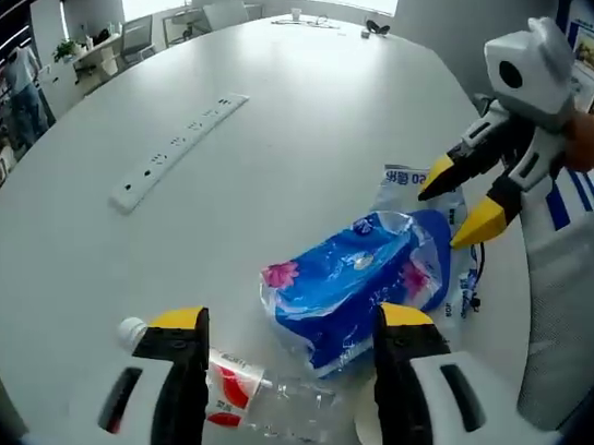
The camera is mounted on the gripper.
In this picture, how far from the camera is the spot at pixel (123,303), in cm? Digits only. -> 17
Which sits further from the lens, the spot at pixel (425,129) or the spot at pixel (356,260)? -> spot at pixel (425,129)
Guess how far the spot at pixel (378,34) is from the lens. Use cm. Digits only. -> 104
Give me the depth of the spot at pixel (318,242). Use cm. Digits only. -> 23
